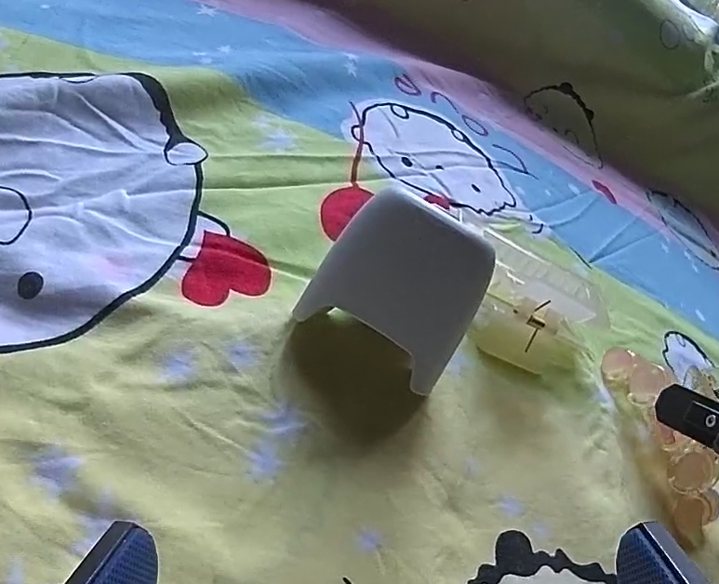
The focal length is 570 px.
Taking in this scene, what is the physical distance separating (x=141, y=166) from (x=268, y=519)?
0.14 m

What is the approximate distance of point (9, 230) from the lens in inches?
6.35

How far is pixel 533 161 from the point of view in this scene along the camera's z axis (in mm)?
398

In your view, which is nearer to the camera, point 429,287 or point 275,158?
point 429,287

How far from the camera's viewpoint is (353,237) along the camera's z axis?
7.10 inches

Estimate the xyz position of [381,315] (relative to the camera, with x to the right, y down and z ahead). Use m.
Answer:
(0.007, 0.007, 0.177)

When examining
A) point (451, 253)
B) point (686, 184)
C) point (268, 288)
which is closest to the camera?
point (451, 253)

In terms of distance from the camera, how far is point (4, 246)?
0.513 feet

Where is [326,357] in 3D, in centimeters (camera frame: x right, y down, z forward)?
(-1.1, 2.2, 18.9)

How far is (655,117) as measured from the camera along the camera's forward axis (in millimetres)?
528

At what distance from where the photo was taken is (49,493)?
118 millimetres

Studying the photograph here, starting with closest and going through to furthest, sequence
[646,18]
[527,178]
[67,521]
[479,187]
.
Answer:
[67,521]
[479,187]
[527,178]
[646,18]

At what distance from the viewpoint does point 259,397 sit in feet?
0.55

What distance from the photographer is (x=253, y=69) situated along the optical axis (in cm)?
27.9

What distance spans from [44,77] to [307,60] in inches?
6.02

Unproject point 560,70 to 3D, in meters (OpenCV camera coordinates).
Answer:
(0.189, -0.219, 0.502)

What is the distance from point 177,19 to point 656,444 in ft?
1.15

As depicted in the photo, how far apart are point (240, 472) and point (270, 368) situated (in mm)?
38

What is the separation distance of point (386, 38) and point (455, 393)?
1.107ft

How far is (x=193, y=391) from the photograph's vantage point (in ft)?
0.52

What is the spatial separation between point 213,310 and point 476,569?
4.54 inches

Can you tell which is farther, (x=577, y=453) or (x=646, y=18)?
(x=646, y=18)

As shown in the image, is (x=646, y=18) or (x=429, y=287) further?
(x=646, y=18)
